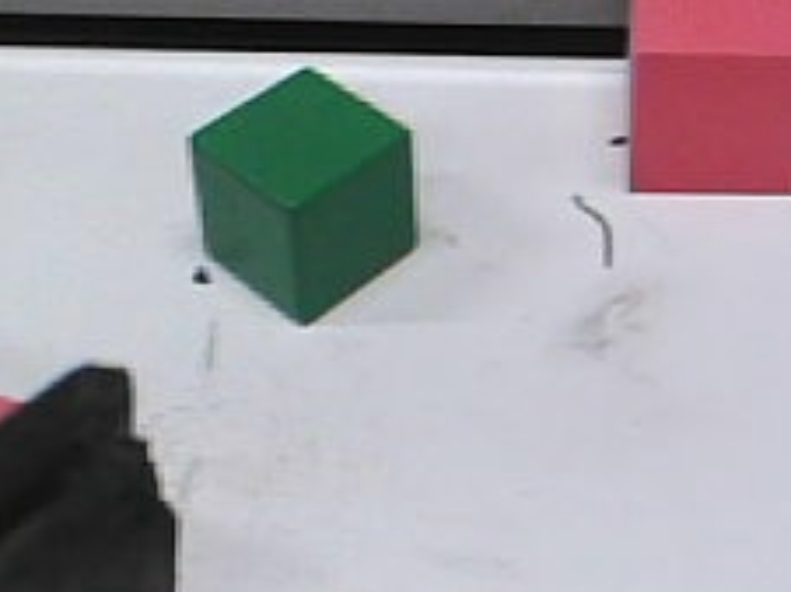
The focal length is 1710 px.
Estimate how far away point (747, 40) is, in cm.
53.0
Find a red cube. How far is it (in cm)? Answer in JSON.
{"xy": [729, 64], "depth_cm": 52.8}
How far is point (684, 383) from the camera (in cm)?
50.0
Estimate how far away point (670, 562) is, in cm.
45.0
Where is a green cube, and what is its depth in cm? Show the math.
Pixel: (302, 194)
Edges: (211, 257), (403, 122)
Apparent size = sqrt((403 - 211)^2 + (257 - 122)^2) = 235 px
Physical size ≈ 7.3 cm
Depth = focal length * physical size / apparent size = 1710 * 7.3 / 235 = 53.1 cm
